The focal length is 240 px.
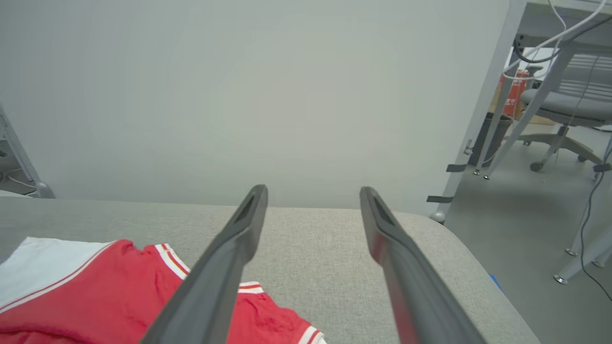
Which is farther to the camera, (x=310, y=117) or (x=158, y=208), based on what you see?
(x=310, y=117)

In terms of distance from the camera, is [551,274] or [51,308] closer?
[51,308]

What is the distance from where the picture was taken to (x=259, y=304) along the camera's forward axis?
0.24 metres

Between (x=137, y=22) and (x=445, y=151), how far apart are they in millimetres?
717

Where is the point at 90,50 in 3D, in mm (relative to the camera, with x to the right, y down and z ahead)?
(-465, -260, 486)

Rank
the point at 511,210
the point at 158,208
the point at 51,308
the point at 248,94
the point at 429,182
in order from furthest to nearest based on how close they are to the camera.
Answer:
the point at 511,210 > the point at 429,182 > the point at 248,94 > the point at 158,208 > the point at 51,308

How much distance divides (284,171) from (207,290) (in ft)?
1.75

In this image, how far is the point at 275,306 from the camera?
0.25 metres

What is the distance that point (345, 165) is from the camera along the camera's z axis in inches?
22.73

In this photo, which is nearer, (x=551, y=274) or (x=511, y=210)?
(x=551, y=274)

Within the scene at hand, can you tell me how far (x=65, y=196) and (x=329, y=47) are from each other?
876 millimetres

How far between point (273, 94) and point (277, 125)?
6.9 cm

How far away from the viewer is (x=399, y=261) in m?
0.07

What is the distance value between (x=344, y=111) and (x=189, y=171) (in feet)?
1.39

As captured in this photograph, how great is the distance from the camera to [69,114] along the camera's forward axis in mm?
561

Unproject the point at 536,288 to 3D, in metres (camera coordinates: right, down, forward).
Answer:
(0.773, 0.393, 0.744)

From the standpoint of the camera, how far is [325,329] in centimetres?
23.3

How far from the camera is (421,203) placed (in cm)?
61.8

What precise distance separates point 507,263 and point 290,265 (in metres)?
0.97

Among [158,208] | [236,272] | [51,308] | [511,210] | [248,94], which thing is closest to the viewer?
[236,272]

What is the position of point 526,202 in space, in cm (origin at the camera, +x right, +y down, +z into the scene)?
(116.4, 16.6, 119.7)

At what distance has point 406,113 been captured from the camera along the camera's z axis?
51.0 cm

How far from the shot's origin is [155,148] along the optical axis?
1.933 ft
